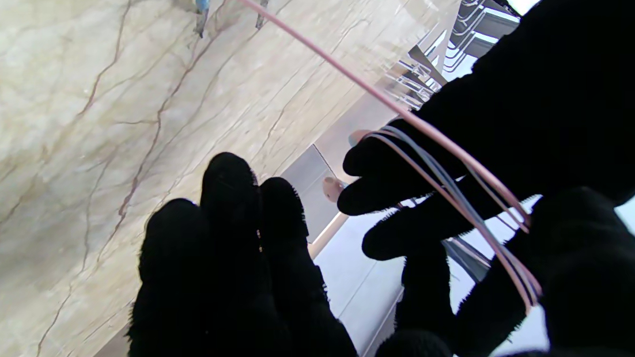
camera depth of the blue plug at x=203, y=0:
0.177 meters
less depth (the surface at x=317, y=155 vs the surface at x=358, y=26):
The surface at x=358, y=26
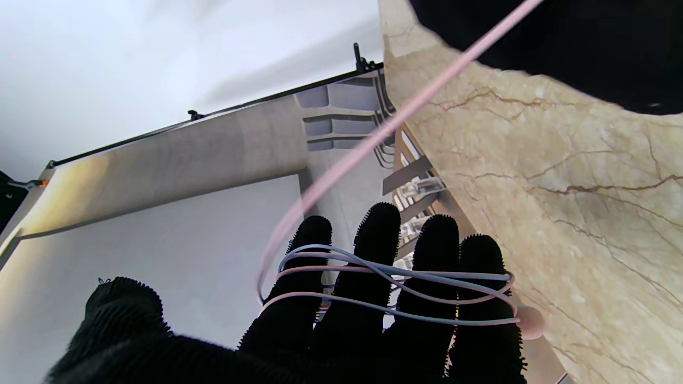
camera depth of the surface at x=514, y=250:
0.402 meters
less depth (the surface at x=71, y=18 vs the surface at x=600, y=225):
The surface at x=600, y=225
